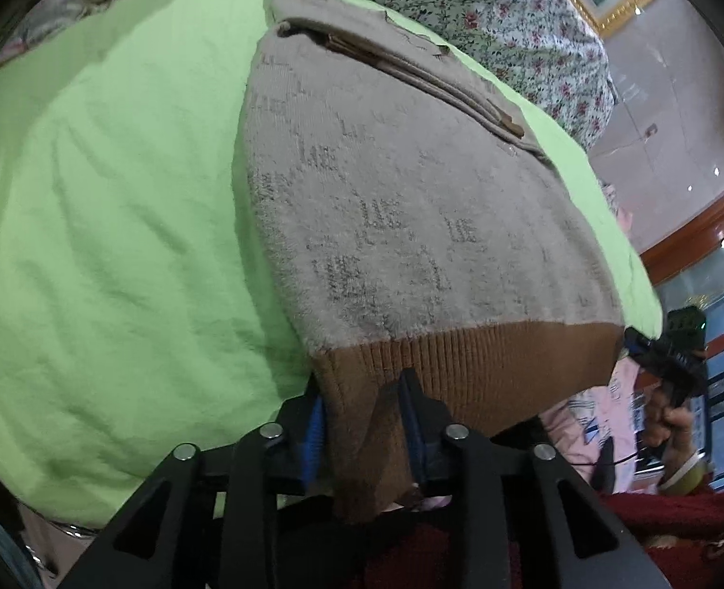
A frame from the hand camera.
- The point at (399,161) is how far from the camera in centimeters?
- ~18.9 centimetres
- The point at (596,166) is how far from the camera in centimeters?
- ~118.9 centimetres
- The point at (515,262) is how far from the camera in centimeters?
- ~20.0 centimetres
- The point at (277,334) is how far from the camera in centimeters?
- ~11.3 centimetres
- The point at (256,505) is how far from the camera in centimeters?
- ~5.0 centimetres
